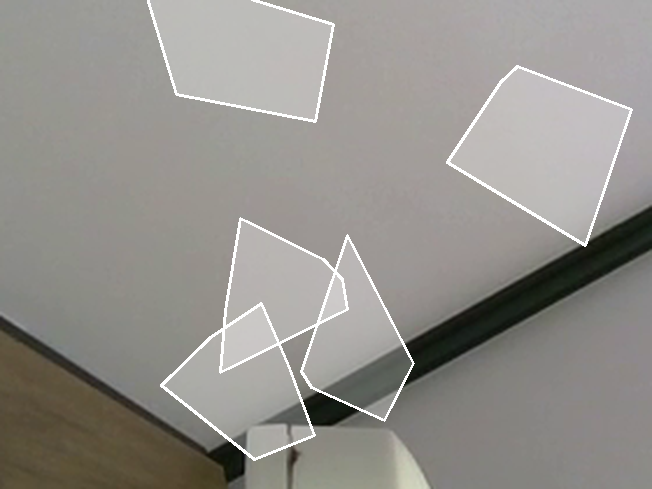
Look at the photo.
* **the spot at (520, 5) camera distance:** 671 millimeters
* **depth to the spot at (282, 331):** 847 millimeters
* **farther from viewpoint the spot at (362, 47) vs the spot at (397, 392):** The spot at (397, 392)
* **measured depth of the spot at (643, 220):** 899 millimeters
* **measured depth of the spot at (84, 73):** 592 millimeters
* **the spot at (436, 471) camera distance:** 868 millimeters
